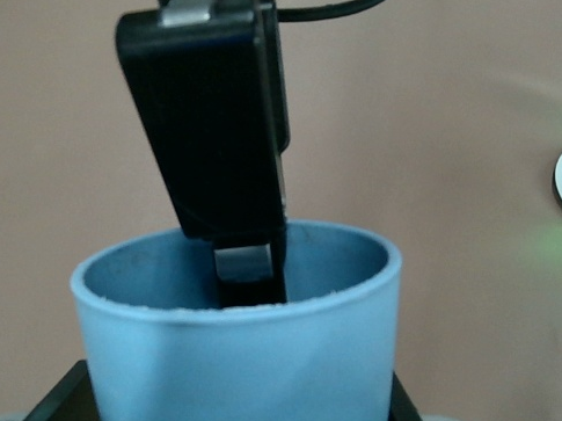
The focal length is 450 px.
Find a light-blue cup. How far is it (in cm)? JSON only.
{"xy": [252, 398], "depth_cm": 9.2}
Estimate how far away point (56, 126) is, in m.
0.625
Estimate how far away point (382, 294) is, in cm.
10.2
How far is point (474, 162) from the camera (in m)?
0.674
